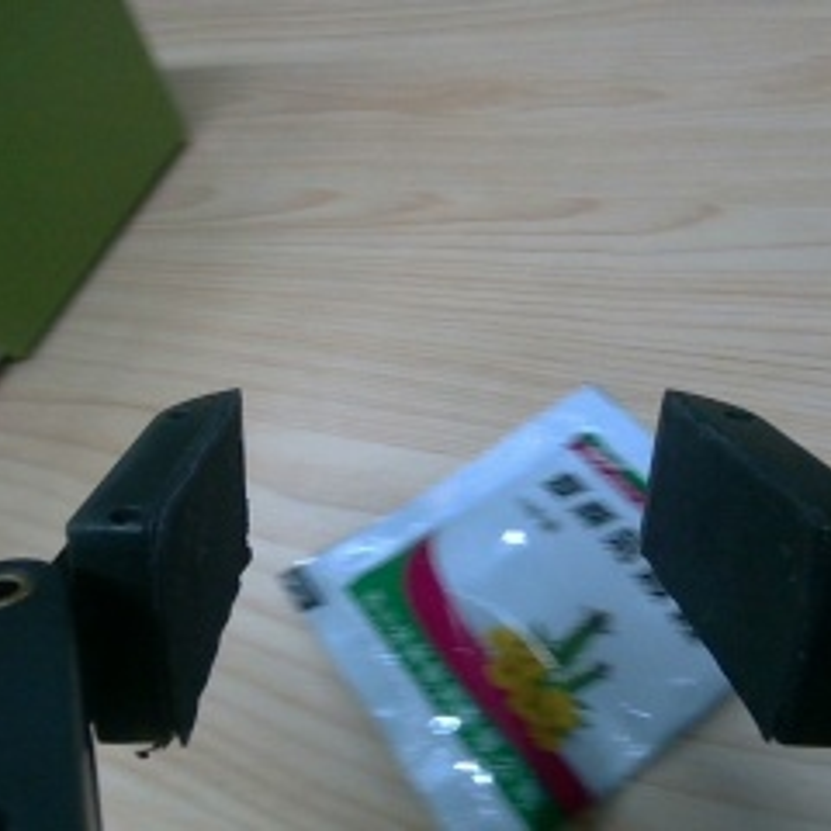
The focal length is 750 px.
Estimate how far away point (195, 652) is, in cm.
8.2
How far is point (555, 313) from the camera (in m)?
0.195
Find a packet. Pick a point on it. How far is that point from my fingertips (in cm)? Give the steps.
Where the fingertips would meet: at (431, 472), depth ≈ 11.2 cm
Packet: at (528, 669), depth ≈ 13.3 cm
Forward = object depth - fingertip depth = 13.3 - 11.2 = 2.1 cm
Right of the fingertips ≈ 1.9 cm
Down from the fingertips ≈ 3.7 cm
Straight-line distance = √(forward² + right² + down²) = √(2.1² + 1.9² + 3.7²) = 4.7 cm
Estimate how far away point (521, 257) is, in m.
0.211
